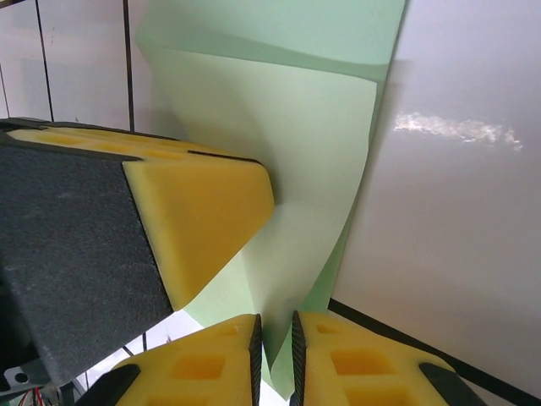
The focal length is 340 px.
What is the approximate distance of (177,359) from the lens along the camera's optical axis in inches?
2.71

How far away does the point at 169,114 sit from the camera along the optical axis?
128 millimetres

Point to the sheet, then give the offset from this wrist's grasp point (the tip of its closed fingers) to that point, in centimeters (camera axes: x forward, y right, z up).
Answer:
(295, 168), offset (0.2, 0.5, 4.5)

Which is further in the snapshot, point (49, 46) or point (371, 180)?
point (49, 46)

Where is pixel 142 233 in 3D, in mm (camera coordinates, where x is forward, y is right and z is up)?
(69, -27, -5)

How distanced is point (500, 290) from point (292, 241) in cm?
5.3

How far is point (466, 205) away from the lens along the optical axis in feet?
0.225

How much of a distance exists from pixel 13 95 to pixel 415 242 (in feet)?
0.997

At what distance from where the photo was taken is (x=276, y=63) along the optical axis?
0.301 ft

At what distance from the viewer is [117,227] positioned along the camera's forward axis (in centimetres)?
6.7

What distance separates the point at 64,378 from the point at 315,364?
0.184ft

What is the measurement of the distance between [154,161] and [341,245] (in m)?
0.052

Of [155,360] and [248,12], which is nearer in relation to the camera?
[155,360]

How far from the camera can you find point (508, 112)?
0.061m

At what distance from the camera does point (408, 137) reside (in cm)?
7.3

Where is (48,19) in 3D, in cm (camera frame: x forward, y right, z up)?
(18.4, -12.3, 10.4)

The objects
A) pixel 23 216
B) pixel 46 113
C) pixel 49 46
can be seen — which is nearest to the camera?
pixel 23 216

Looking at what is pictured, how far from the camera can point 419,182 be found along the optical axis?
0.242 feet
